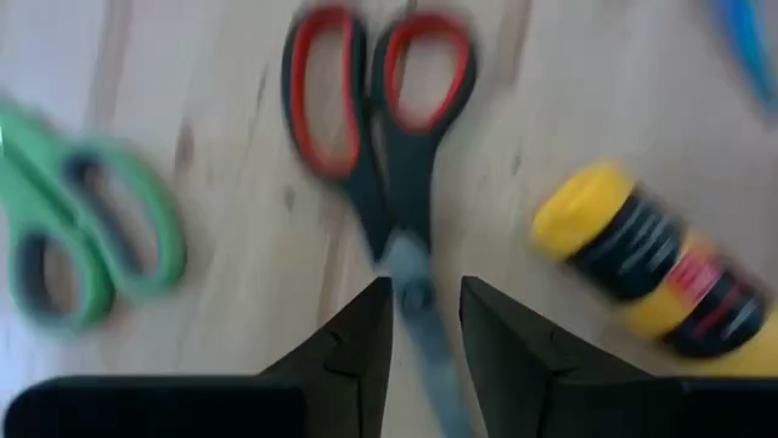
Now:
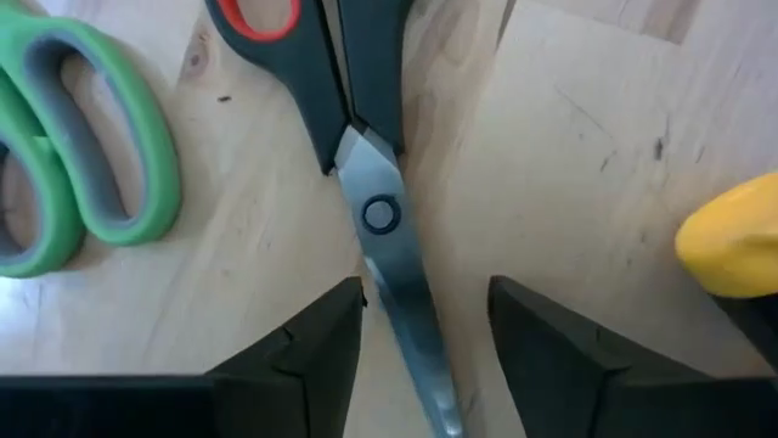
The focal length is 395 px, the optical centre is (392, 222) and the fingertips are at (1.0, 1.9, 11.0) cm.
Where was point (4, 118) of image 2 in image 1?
[48, 215]
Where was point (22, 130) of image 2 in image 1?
[62, 224]
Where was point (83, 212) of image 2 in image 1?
[113, 274]
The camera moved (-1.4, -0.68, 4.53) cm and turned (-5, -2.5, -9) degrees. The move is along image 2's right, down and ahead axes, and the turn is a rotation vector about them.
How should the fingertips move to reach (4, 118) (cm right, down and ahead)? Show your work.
Match in image 1: (48, 215)
Lens distortion: small
Corrected for the turn = (48, 215) rotated by (5, 2.5, 9) degrees = (81, 130)
Parallax in x = 81 - 4 = 77 px
Pixels from centre = 81 - 392 = -311 px
Depth = (focal length * move right - pixels from centre * move ahead) / parallax = (395 * (-1.4) - (-311) * 4.53) / 77 = (-553 - (-1408.83)) / 77 = 855.83 / 77 = 11.1 cm
Right of the camera = (x - centre x) * depth / focal length = (4 - 392) * 11.1 / 395 = -10.9 cm
Down from the camera = (y - centre y) * depth / focal length = (118 - 222) * 11.1 / 395 = -2.9 cm
From the fingertips = (right, down, depth) - fingertips = (-10.9, -2.9, 11.1) - (1.0, 1.9, 11.0) = (-11.9, -4.8, 0.1) cm
Would the fingertips close on that exact spot? no
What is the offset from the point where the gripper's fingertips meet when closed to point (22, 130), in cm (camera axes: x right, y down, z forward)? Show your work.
Match in image 1: (62, 224)
Lens distortion: small
Corrected for the turn = (62, 224) rotated by (5, 2.5, 9) degrees = (94, 141)
Parallax in x = 94 - 22 = 72 px
Pixels from centre = 94 - 392 = -298 px
Depth = (focal length * move right - pixels from centre * move ahead) / parallax = (395 * (-1.4) - (-298) * 4.53) / 72 = (-553 - (-1349.94)) / 72 = 796.94 / 72 = 11.1 cm
Right of the camera = (x - centre x) * depth / focal length = (22 - 392) * 11.1 / 395 = -10.4 cm
Down from the camera = (y - centre y) * depth / focal length = (130 - 222) * 11.1 / 395 = -2.6 cm
From the fingertips = (right, down, depth) - fingertips = (-10.4, -2.6, 11.1) - (1.0, 1.9, 11.0) = (-11.4, -4.5, 0.1) cm
Would the fingertips close on that exact spot? no
